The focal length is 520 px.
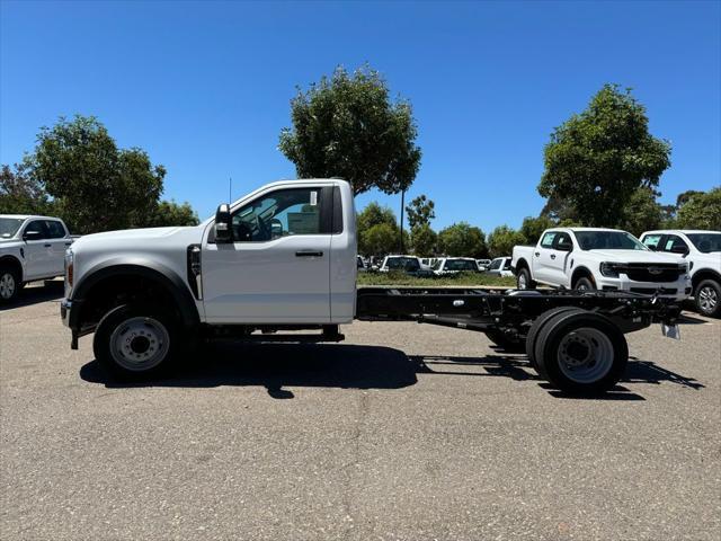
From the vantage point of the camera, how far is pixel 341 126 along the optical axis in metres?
16.4

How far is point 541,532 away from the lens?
114 inches

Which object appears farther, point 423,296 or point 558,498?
point 423,296

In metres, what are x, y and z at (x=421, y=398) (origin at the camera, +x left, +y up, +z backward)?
(-0.61, -1.27, -5.21)

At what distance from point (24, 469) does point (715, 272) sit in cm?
1236

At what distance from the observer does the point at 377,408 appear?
4898mm

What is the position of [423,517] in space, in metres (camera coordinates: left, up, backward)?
(-0.37, -1.45, -3.06)

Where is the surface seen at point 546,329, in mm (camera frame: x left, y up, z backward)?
(-1964, -623, -5516)

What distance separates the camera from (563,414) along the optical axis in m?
4.86

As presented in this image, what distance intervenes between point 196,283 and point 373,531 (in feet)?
11.7

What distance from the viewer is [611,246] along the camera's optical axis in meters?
11.4

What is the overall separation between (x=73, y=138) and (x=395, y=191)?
509 inches

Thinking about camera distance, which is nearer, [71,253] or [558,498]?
[558,498]

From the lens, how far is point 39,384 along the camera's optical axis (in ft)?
18.5

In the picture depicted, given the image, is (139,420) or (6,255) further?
(6,255)

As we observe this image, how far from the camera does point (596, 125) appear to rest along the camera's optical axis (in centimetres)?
1544

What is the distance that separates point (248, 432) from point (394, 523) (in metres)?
1.73

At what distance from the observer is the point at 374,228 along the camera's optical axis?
2493 inches

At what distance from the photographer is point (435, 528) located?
296 centimetres

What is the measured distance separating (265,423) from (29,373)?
3.42 metres

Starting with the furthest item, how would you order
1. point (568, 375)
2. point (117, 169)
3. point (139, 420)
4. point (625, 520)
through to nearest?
point (117, 169) > point (568, 375) > point (139, 420) > point (625, 520)

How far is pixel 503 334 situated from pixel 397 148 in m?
11.9

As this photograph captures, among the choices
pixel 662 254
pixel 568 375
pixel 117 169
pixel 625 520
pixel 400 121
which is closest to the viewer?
pixel 625 520
